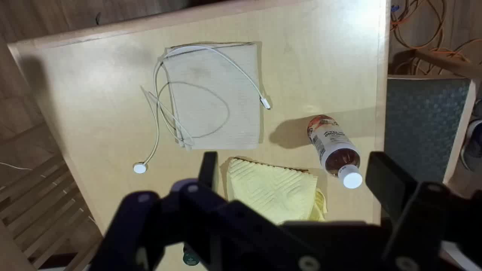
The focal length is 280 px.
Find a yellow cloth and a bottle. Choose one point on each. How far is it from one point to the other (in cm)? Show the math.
Yellow cloth: pixel (276, 189), depth ≈ 63.8 cm
Bottle: pixel (339, 154), depth ≈ 46.0 cm
Difference in the image plane ≈ 12.3 cm
Depth difference = 63.8 - 46.0 = 17.8 cm
Total distance = √(difference in the image plane² + depth difference²) = √(12.3² + 17.8²) = 21.6 cm
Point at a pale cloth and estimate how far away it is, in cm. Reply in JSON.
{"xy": [215, 97], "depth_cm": 57.8}
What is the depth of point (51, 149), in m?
1.547
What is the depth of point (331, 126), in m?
0.544
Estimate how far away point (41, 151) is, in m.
1.552
